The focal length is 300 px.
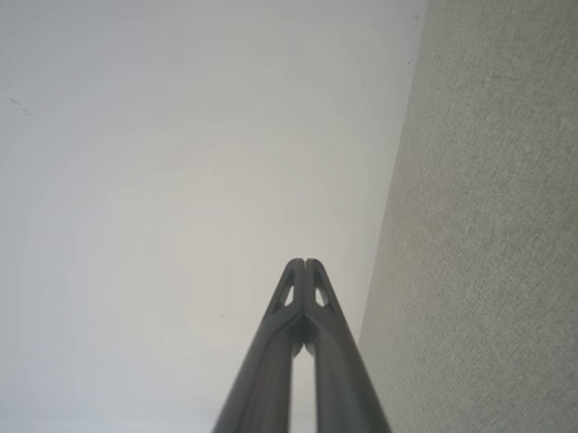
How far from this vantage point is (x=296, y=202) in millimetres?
594

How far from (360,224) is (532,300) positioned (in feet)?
1.546

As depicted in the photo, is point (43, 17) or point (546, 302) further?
point (43, 17)

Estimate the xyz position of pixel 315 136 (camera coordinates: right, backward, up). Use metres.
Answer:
(0.050, -0.546, 0.147)

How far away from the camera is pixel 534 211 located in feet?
0.483

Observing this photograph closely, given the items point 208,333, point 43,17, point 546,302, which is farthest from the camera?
point 208,333

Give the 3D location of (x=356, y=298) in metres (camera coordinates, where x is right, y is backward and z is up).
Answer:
(0.156, -0.686, -0.191)

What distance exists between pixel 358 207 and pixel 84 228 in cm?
55.0

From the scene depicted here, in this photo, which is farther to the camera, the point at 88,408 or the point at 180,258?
the point at 88,408

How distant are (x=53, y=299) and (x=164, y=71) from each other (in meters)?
0.571

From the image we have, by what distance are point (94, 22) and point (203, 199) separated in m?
0.325

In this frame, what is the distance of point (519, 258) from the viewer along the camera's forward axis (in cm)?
15.7

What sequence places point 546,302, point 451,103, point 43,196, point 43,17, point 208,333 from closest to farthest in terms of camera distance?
1. point 546,302
2. point 451,103
3. point 43,17
4. point 43,196
5. point 208,333

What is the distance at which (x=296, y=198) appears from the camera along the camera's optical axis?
59.1cm

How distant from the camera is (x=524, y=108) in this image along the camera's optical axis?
0.154 metres

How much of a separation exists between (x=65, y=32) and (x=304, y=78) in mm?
375

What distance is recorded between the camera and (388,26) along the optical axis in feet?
1.511

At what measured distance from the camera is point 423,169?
0.284 metres

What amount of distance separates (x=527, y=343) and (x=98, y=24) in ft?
2.058

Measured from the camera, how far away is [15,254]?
2.042 feet

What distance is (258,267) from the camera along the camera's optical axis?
656 millimetres

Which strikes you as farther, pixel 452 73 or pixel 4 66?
pixel 4 66

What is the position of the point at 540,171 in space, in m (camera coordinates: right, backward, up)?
(0.128, -0.144, 0.023)
